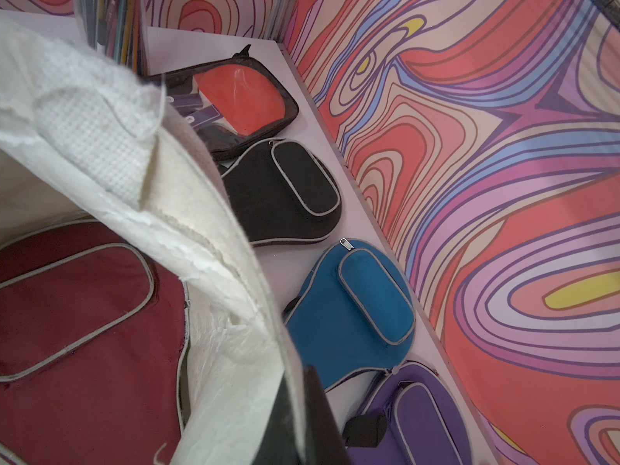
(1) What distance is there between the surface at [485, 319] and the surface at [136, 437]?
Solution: 521 millimeters
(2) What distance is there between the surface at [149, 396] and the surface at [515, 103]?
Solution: 561 millimeters
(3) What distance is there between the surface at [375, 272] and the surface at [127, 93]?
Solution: 416 millimeters
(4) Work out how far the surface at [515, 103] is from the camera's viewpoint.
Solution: 373 millimeters
